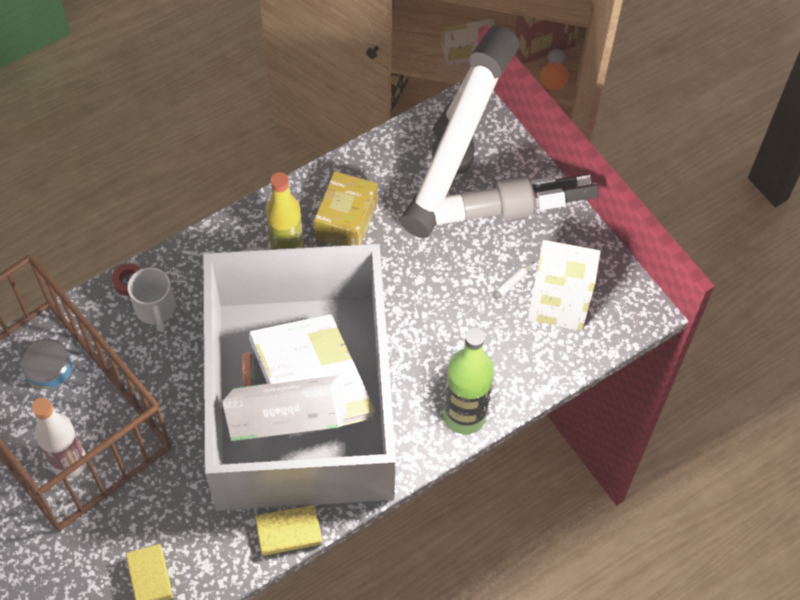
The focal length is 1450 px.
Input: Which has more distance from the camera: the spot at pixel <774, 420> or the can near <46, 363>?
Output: the spot at pixel <774, 420>
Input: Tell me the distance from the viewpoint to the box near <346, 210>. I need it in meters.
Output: 2.63 metres
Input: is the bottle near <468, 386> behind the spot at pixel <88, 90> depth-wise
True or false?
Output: false
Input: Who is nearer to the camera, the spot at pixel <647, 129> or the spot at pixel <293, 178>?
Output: the spot at pixel <293, 178>
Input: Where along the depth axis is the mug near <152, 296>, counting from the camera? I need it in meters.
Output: 2.61 metres
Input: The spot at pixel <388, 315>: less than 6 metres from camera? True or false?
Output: true
